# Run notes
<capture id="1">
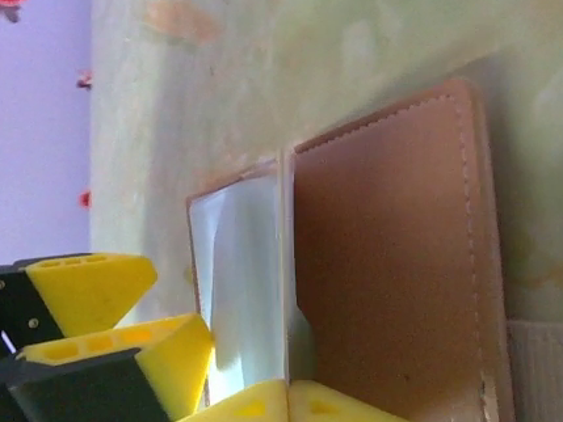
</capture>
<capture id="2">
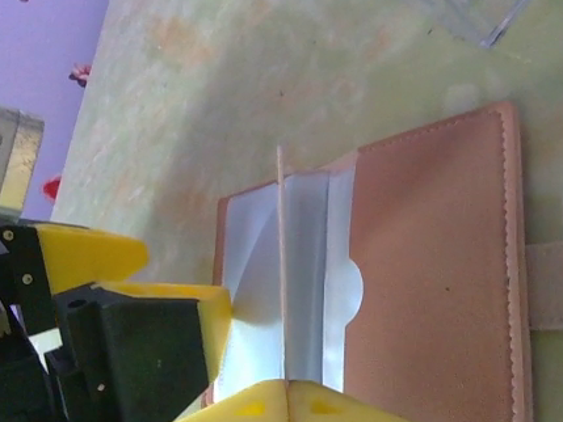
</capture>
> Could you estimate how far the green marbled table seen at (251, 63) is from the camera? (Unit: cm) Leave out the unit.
29.7
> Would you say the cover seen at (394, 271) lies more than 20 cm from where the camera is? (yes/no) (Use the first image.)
No
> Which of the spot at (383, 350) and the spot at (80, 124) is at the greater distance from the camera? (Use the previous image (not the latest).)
spot at (80, 124)
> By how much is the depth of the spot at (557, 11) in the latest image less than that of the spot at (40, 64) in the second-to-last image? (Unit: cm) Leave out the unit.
57.1
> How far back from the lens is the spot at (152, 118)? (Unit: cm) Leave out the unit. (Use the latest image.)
41.3
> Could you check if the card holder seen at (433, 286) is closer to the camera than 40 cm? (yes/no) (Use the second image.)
Yes
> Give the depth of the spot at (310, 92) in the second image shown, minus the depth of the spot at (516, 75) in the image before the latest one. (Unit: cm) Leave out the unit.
15.5
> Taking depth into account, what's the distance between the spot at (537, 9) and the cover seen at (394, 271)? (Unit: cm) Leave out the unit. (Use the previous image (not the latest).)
5.3
